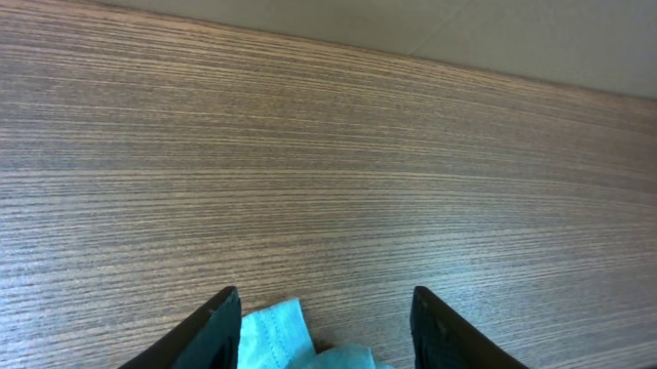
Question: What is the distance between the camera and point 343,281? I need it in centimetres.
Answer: 18.7 cm.

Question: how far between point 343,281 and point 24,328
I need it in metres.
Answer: 0.142 m.

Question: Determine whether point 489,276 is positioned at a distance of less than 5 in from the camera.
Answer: Nope.

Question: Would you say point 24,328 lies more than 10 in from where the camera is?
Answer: Nope.

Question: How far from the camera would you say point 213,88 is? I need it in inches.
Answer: 7.6 in.

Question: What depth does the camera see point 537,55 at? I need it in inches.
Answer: 10.9 in.

